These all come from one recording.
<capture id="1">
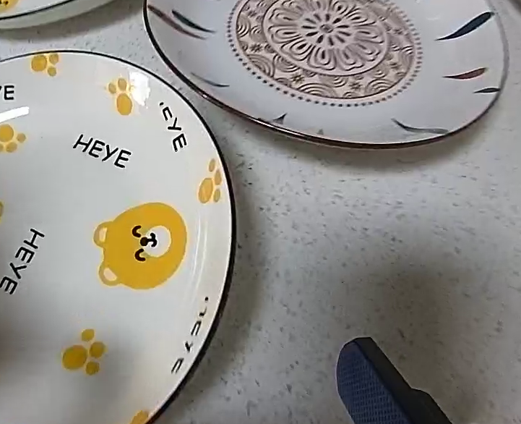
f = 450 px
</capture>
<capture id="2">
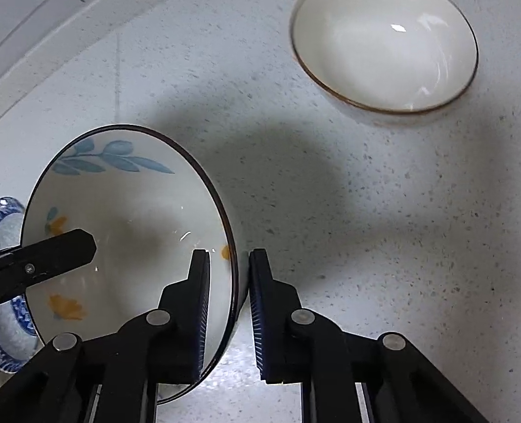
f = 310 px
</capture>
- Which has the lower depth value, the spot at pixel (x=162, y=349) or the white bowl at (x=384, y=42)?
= spot at pixel (x=162, y=349)
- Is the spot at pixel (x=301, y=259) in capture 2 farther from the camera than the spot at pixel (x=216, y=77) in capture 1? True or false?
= False
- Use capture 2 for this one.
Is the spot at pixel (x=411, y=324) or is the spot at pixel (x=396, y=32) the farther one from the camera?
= spot at pixel (x=396, y=32)
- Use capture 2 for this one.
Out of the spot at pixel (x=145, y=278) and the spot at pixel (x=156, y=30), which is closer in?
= spot at pixel (x=145, y=278)
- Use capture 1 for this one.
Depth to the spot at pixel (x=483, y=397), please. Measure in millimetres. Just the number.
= 169
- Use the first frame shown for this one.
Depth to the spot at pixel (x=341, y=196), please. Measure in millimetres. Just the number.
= 208
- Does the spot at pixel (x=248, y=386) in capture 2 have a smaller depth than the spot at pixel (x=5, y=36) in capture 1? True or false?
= True
